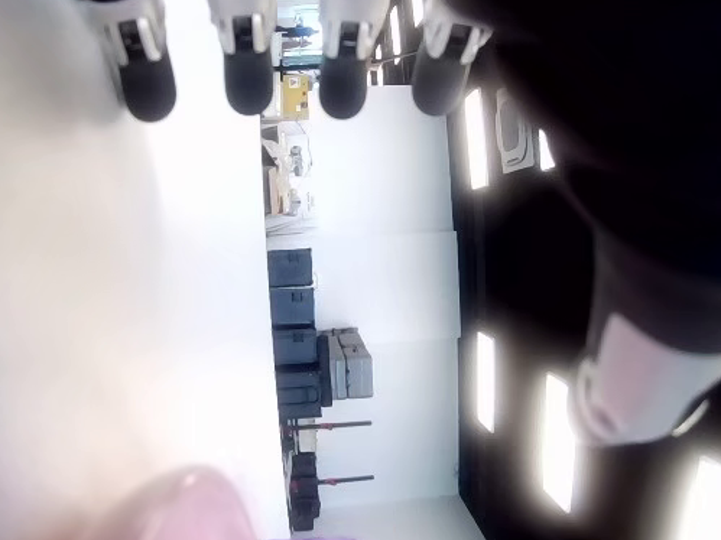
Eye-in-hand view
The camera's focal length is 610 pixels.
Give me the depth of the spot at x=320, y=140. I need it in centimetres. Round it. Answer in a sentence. Its depth is about 328 cm.
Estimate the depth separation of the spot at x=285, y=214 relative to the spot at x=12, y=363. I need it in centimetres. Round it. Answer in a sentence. I'd say 327 cm.
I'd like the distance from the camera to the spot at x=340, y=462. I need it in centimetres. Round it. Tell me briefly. Roughly 348 cm from the viewpoint.
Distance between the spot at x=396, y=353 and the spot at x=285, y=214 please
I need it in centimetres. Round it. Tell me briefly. About 99 cm, straight-line.
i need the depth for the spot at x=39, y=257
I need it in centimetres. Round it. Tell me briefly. Maybe 7 cm.
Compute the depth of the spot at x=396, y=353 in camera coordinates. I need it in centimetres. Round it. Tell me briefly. Roughly 340 cm.
